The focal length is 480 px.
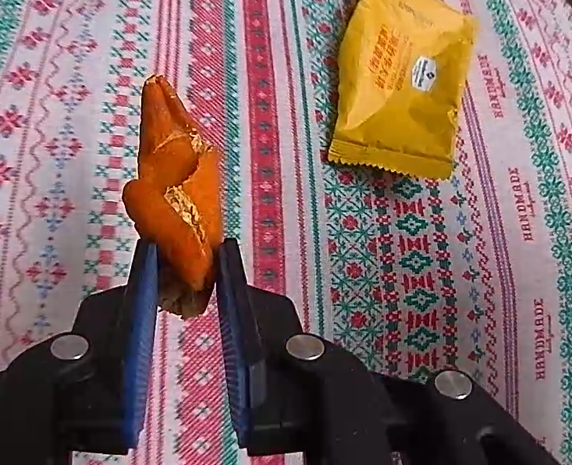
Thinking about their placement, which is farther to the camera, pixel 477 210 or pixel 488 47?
pixel 488 47

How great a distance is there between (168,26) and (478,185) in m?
0.186

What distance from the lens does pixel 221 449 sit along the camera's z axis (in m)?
0.183

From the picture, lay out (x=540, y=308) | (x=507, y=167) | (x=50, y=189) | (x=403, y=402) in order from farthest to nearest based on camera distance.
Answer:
(x=507, y=167) → (x=540, y=308) → (x=50, y=189) → (x=403, y=402)

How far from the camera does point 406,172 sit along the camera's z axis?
0.216m

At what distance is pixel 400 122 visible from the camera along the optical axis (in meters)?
0.228

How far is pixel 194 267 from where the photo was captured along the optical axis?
0.405 feet

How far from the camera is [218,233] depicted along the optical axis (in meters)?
0.131

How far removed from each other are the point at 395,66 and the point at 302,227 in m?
0.102

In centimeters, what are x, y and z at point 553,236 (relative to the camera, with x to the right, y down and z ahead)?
(14.8, 0.9, 23.5)

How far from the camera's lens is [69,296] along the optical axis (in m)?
0.185

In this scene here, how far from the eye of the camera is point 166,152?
0.134m

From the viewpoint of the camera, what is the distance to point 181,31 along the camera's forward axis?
235 millimetres

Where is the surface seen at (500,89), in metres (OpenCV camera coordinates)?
(0.131, -0.077, 0.258)

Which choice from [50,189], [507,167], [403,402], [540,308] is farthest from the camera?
[507,167]

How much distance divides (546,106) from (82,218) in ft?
0.868

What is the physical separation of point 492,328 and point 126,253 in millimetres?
174

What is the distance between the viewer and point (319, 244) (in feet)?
0.704

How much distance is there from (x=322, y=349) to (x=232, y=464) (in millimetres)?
126

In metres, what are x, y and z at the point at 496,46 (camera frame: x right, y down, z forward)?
(0.136, -0.106, 0.263)

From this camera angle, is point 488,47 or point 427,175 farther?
point 488,47

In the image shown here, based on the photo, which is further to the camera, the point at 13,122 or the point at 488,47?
the point at 488,47
